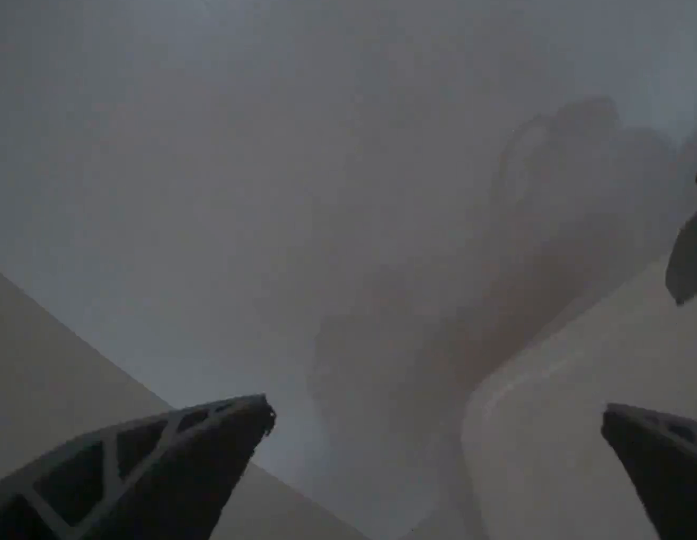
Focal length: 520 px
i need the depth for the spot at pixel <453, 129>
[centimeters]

~47.7 centimeters

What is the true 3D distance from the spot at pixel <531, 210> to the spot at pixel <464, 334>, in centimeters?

~15.5 centimeters

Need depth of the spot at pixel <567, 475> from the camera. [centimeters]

~29.3 centimeters

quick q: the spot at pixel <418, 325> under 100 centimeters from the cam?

yes

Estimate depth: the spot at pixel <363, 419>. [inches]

~22.8 inches

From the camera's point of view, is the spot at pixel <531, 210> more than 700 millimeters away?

no

